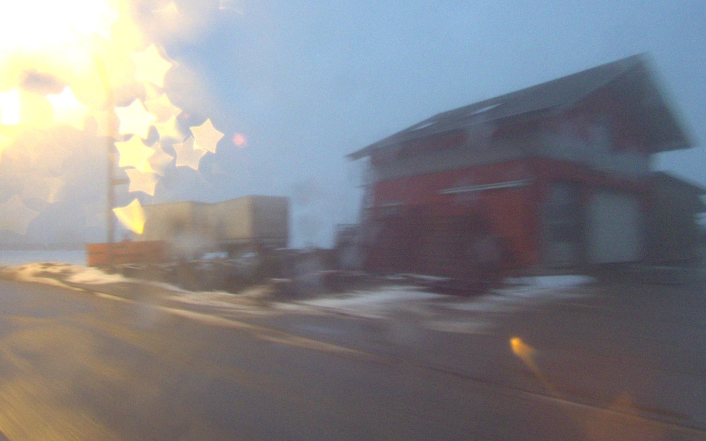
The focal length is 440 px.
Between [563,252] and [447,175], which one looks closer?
[563,252]

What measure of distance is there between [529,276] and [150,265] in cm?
1137

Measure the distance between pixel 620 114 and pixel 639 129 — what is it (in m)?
1.81

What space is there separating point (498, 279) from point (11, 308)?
980 cm

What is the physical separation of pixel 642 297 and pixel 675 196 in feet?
49.6

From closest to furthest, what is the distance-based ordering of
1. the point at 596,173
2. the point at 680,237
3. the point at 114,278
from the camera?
the point at 114,278, the point at 596,173, the point at 680,237

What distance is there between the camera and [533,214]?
13759mm

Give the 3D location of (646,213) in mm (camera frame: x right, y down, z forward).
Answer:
(12447, -306, 19023)

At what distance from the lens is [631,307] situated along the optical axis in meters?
7.60

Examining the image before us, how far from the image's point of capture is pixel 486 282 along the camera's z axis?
31.6 ft

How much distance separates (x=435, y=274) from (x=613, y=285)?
13.5 ft

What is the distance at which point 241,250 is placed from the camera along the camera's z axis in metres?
17.9

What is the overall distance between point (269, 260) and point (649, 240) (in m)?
15.9

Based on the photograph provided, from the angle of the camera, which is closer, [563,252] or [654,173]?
[563,252]

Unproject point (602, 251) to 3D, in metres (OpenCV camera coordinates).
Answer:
(9.42, 1.16, 16.84)

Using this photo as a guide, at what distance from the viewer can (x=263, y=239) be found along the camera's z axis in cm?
1740

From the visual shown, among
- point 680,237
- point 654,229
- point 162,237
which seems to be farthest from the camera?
point 680,237

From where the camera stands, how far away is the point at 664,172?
19.4 m

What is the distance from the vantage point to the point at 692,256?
70.5 ft

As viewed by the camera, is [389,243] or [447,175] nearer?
[389,243]

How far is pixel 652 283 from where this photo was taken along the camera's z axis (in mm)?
11247

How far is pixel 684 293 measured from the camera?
953 centimetres

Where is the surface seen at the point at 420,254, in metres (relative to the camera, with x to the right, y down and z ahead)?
(1.79, 0.87, 11.65)
